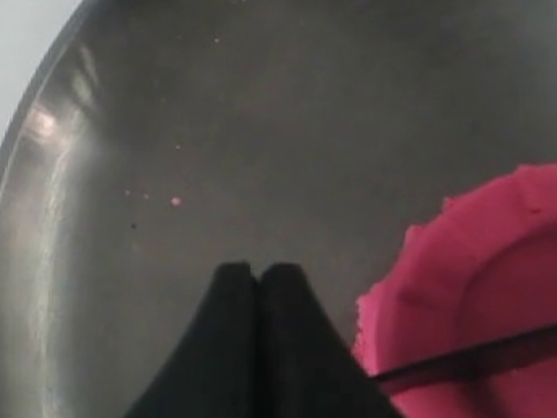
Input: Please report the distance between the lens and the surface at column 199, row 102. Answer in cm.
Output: ~18.2 cm
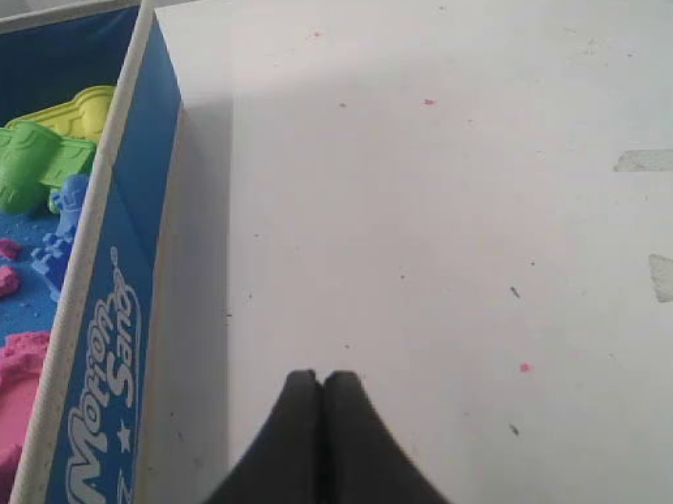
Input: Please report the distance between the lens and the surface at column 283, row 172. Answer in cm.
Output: ~41.9 cm
